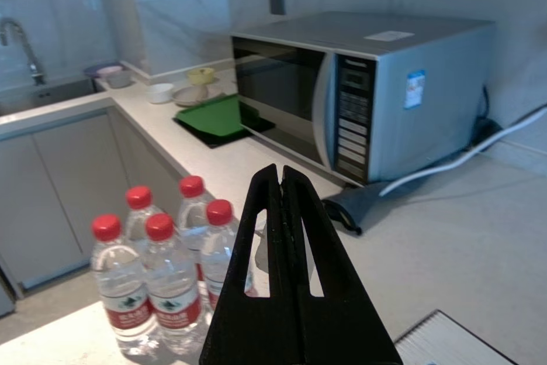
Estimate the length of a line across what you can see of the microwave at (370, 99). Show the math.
True size ~ 52.8 cm
Edge pixels: (238, 91), (479, 106)
Apparent size = sqrt((479 - 238)**2 + (106 - 91)**2) = 241 px
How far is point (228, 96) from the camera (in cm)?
123.8
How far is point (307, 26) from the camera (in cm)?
84.6
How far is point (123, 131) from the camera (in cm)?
145.3
